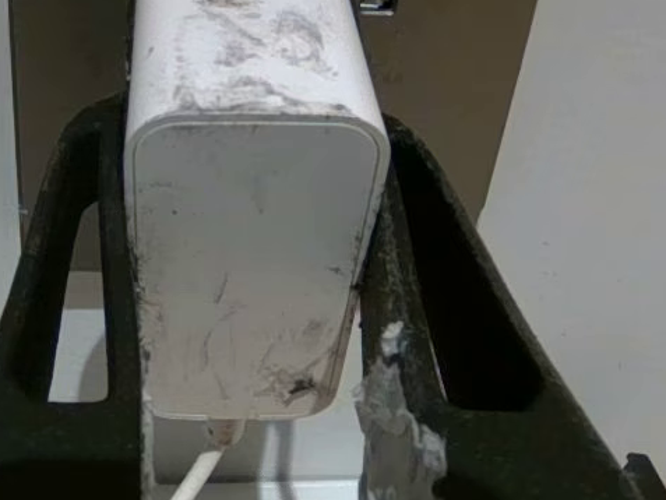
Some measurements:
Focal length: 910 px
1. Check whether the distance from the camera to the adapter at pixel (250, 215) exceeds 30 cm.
no
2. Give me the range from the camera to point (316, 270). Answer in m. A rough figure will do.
Point (316, 270) sits about 0.11 m away.
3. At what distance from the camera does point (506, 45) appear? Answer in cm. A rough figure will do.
It's 16 cm away.
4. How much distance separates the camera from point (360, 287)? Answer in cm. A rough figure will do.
Roughly 12 cm from the viewpoint.
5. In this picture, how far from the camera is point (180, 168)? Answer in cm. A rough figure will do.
It's about 10 cm away.
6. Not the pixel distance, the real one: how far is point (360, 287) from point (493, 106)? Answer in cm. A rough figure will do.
Roughly 6 cm.
